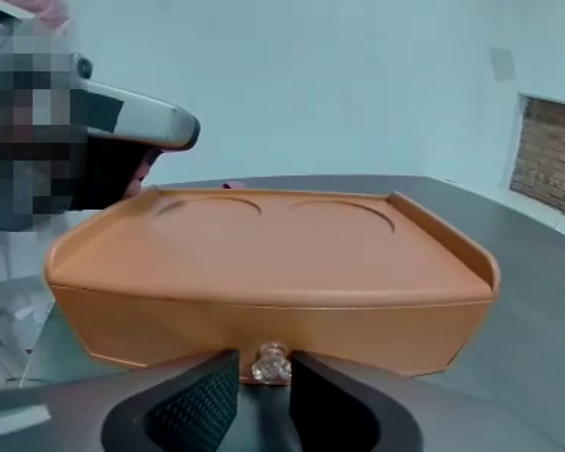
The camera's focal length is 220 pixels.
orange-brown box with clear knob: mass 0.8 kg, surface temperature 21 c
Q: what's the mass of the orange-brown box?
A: 0.8 kg
Q: Which is closer: the surface at 326,247, the surface at 153,155?
A: the surface at 326,247
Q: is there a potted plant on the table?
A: no, there isn't
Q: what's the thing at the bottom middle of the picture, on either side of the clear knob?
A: a pair of dark gripper fingers
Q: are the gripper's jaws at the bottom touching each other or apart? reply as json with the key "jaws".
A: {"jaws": "apart"}
